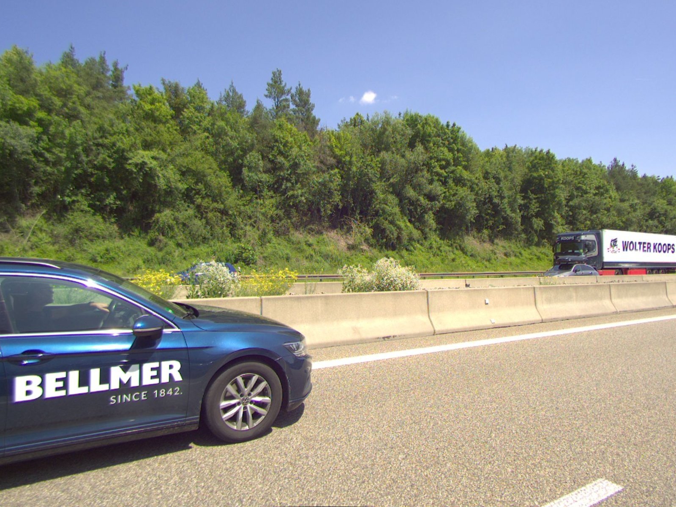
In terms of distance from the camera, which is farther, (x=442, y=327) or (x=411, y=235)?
(x=411, y=235)

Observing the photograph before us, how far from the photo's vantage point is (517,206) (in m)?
59.1

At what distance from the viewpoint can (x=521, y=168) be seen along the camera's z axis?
61191mm

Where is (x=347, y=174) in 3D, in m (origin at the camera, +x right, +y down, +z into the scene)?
(0.98, -7.70, 42.10)

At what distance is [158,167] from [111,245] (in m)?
7.89

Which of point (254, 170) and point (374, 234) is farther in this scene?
point (374, 234)

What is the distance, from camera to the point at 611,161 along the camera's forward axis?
7839 cm

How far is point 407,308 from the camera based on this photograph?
26.5ft

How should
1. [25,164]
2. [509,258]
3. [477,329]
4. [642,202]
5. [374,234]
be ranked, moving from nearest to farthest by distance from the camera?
[477,329]
[25,164]
[374,234]
[509,258]
[642,202]

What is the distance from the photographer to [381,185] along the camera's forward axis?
4590 cm

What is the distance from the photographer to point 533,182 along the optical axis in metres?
58.0

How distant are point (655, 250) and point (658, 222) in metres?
54.0

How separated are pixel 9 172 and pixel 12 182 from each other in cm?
154

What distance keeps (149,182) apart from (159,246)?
512 cm

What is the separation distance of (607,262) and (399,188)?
21420 millimetres

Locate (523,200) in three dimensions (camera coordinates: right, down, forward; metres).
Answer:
(26.02, -7.11, 59.04)

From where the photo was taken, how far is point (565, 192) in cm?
6610

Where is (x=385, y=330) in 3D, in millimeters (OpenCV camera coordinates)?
(857, 1340, 7530)

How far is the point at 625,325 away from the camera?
933 cm

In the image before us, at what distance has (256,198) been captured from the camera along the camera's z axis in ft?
123

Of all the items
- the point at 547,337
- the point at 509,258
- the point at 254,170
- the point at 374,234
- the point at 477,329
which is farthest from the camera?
the point at 509,258

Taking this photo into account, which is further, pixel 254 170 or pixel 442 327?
pixel 254 170

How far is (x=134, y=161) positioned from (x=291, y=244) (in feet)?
45.6
